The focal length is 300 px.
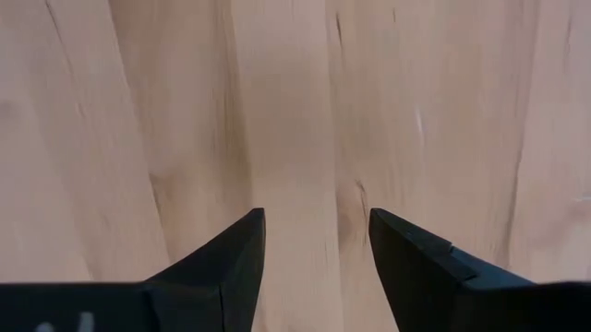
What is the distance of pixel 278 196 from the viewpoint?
153 mm

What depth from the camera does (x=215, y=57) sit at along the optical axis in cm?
13.4

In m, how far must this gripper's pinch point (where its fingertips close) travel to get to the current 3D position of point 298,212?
0.048

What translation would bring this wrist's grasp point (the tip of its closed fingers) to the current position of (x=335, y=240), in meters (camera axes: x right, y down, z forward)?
(0.011, 0.020, 0.052)

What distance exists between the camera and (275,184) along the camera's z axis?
0.151 m

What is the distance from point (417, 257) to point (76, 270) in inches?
7.10

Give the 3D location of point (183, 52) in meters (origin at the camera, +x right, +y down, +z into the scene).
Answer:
(-0.050, -0.052, 0.133)

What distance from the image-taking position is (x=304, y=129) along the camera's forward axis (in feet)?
0.471

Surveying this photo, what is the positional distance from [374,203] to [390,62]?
0.227 ft

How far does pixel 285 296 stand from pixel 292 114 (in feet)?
0.338

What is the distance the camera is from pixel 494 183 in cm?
15.2

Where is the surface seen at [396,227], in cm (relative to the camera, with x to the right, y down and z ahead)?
(3.0, 1.7, 8.8)

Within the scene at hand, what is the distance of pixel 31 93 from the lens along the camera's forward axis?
0.137m

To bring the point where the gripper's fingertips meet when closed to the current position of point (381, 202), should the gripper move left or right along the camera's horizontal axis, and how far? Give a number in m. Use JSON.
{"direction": "right", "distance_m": 0.035}

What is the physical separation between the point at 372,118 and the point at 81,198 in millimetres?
152

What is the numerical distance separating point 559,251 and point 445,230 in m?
0.067

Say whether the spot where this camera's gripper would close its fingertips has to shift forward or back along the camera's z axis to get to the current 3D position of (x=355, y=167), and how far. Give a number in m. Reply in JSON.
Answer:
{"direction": "forward", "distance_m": 0.040}

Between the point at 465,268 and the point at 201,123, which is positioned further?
the point at 201,123

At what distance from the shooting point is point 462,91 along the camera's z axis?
0.457 feet

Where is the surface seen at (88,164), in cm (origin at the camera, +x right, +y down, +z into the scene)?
(-10.2, -0.2, 14.7)

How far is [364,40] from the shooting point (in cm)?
13.2

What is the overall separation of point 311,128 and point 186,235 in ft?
0.285

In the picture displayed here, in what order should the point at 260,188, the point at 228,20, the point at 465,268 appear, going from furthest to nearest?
the point at 260,188 > the point at 228,20 > the point at 465,268

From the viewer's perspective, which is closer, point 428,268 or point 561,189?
point 428,268

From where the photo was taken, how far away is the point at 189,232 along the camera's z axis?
0.520ft

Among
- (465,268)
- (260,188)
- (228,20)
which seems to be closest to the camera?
(465,268)

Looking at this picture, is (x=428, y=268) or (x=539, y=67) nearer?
(x=428, y=268)
